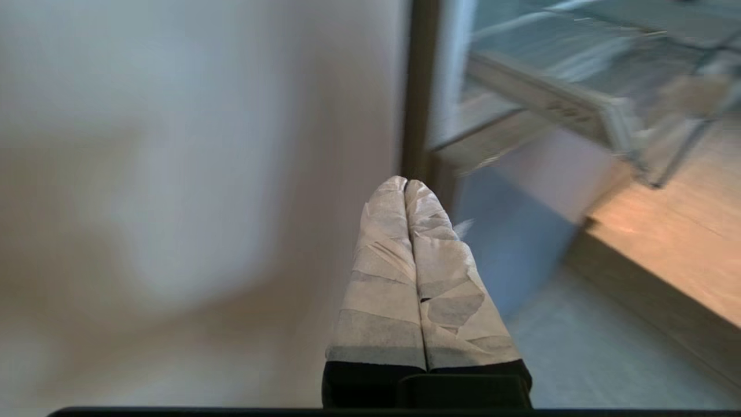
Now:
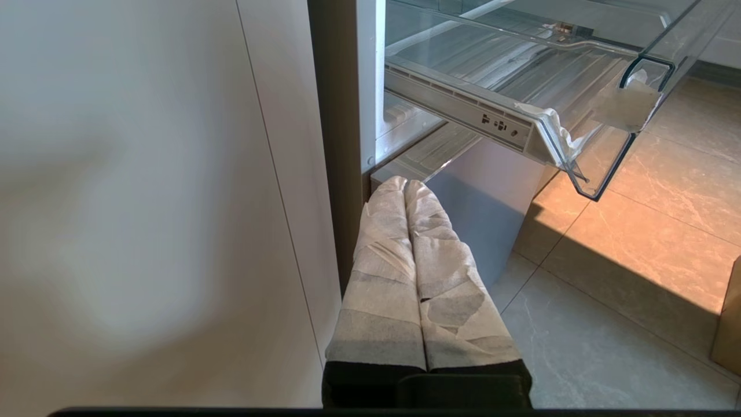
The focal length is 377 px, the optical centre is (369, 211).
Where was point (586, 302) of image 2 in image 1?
[635, 324]
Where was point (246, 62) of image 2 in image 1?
[338, 31]
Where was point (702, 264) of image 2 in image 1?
out of view
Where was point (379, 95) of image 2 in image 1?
[454, 78]
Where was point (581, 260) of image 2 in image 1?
[634, 280]
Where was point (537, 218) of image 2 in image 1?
[590, 231]
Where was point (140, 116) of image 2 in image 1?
[243, 71]
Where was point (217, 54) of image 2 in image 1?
[315, 20]
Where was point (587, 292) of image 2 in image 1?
[638, 313]
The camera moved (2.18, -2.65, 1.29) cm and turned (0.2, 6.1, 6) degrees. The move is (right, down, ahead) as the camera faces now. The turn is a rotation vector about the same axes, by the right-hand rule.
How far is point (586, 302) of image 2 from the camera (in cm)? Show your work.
In image 1: (635, 324)
Lens distortion: small
With the camera's turn undone = (635, 324) rotated by (-0.2, -6.1, -6) degrees = (589, 293)
Parallax in y = 293 − 302 = -9 px, too small to triangulate
Depth by eye ≈ 120.6 cm
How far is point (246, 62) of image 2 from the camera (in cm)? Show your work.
In image 1: (338, 31)
Lens distortion: small
With the camera's turn undone = (338, 31) rotated by (-0.2, -6.1, -6) degrees = (278, 36)
Parallax in x = 278 − 246 = 32 px
Pixels from centre = 278 − 369 = -91 px
Depth = (focal length × move right − pixels from centre × move ahead) ÷ parallax = (377 × 2.18 − (-91) × 1.29) ÷ 32 = (821.86 − (-117.39)) ÷ 32 = 939.25 ÷ 32 = 29.4 cm
